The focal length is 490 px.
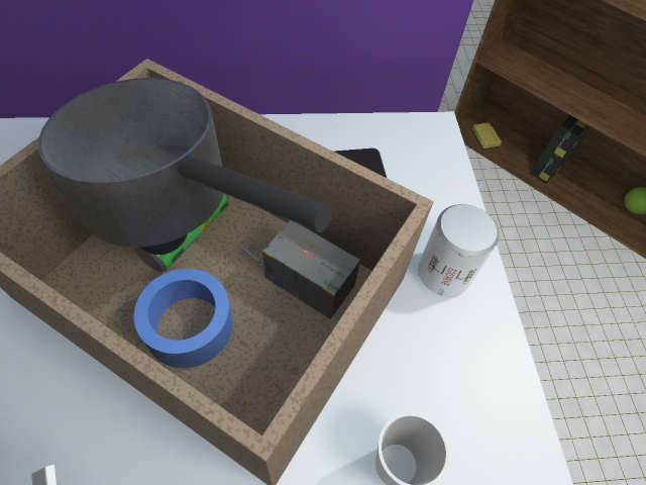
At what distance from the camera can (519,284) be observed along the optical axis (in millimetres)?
1367

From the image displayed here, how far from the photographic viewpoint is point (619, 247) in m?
1.455

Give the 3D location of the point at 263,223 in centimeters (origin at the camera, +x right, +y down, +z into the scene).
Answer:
(-8.3, -2.6, 69.2)

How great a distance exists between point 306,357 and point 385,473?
169 millimetres

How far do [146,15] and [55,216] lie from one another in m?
0.357

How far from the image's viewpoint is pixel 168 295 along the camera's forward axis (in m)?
0.597

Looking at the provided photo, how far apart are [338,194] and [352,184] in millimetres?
33

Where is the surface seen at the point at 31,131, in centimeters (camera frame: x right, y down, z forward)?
(-45.6, -17.3, 76.8)

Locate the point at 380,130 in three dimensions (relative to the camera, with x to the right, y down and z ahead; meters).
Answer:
(0.094, -0.184, 0.810)

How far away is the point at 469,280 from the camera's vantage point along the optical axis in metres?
0.615

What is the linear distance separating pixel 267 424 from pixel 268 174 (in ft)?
0.990

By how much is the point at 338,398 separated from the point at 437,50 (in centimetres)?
60.8

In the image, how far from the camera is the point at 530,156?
1.626 m

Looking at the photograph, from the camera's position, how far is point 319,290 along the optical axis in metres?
0.575

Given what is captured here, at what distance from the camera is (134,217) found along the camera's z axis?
18.92 inches

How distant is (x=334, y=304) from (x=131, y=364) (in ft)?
0.833

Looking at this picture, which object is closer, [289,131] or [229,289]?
[289,131]

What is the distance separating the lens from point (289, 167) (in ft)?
1.945

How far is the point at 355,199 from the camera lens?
56.6 cm
